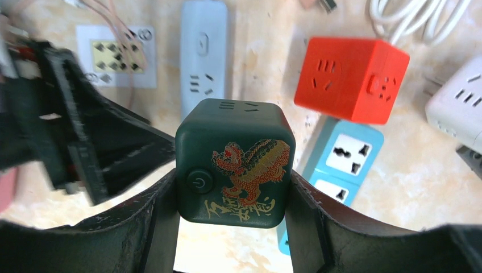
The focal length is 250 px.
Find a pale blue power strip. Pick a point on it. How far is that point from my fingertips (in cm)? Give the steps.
Where the fingertips would meet: pixel (234, 172), depth ≈ 14.9 cm
Pale blue power strip: pixel (348, 144), depth ≈ 23.2 cm
Ahead = object depth − fingertip depth = 23.2 − 14.9 = 8.3 cm
Right of the fingertips ≈ 10.6 cm
Down from the fingertips ≈ -1.4 cm
Total distance = √(ahead² + right² + down²) = √(8.3² + 10.6² + (-1.4)²) = 13.5 cm
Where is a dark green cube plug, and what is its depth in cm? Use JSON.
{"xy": [236, 145], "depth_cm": 11.0}
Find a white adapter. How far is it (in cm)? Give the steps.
Pixel: (203, 56)
Edge pixels: (180, 60), (226, 60)
Span in the image = 226 − 180 = 46 px
True span ≈ 4.4 cm
Distance = focal length × true span ÷ span in the image = 250 × 4.4 ÷ 46 = 23.9 cm
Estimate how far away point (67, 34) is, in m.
0.26
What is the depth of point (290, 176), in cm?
11.6
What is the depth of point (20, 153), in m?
0.15
